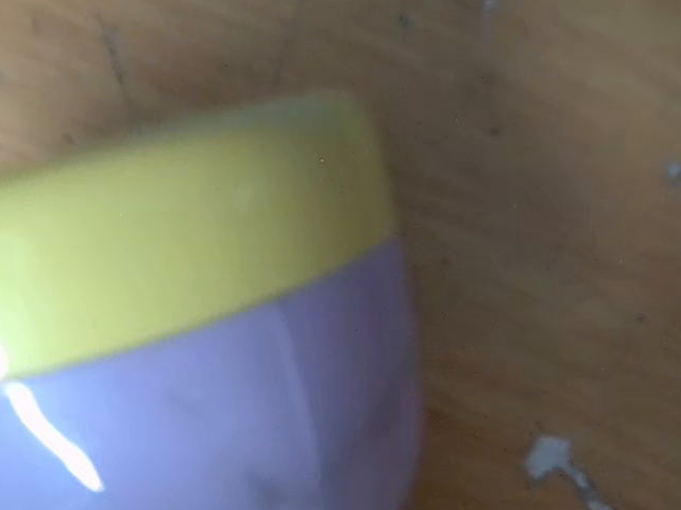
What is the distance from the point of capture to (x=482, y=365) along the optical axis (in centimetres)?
8.7

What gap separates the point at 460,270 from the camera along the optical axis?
0.09m

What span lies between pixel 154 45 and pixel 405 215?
0.03m

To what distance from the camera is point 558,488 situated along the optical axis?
0.290 ft

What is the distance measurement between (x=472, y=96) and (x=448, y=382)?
3.1 centimetres

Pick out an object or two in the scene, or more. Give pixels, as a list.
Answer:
- lilac flashlight [239, 485]

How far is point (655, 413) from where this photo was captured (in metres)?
0.09

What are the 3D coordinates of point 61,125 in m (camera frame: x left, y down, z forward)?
(0.032, -0.013, 0.083)

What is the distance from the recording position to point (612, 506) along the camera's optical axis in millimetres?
89

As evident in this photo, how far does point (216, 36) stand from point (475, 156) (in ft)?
0.10

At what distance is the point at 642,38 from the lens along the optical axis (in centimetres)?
8.5

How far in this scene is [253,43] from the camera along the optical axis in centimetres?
8.3

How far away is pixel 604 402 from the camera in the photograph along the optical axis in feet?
0.29

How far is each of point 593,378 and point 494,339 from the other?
0.043ft

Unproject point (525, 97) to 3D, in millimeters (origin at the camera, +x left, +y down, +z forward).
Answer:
(-20, -15, 84)
